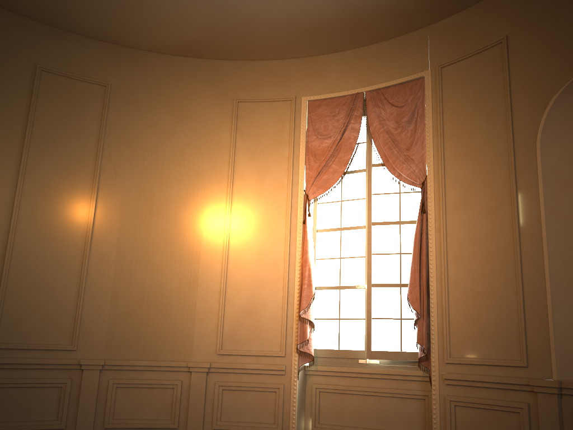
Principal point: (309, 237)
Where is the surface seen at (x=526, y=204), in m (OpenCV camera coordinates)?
(1.73, -0.27, 3.96)

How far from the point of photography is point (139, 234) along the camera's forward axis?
5.16 metres

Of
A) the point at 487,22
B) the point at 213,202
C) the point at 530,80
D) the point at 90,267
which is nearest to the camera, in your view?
the point at 530,80

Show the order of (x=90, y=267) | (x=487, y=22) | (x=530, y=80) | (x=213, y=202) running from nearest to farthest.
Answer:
(x=530, y=80) < (x=487, y=22) < (x=90, y=267) < (x=213, y=202)

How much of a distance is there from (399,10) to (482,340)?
3.16 m

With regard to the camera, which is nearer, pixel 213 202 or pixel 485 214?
pixel 485 214

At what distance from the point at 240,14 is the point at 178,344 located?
11.0ft

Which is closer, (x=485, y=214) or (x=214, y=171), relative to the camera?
(x=485, y=214)

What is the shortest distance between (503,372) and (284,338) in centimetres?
206

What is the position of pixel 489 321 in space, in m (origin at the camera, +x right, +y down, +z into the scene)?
(1.46, 0.68, 4.04)

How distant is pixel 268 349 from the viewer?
4958 millimetres

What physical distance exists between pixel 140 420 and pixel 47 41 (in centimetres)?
396

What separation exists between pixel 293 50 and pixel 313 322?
117 inches

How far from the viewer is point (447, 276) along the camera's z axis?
4.36 meters

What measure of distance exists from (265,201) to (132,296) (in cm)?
166

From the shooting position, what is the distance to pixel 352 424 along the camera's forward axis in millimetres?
4772

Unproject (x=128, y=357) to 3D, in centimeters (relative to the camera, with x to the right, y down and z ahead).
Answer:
(-178, 118, 489)

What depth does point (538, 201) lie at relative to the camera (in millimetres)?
3883

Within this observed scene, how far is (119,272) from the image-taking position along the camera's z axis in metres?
5.02

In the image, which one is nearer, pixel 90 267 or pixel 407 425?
pixel 407 425

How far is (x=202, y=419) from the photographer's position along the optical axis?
4.81 m

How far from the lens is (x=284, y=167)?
17.6ft

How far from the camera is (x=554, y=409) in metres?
3.49
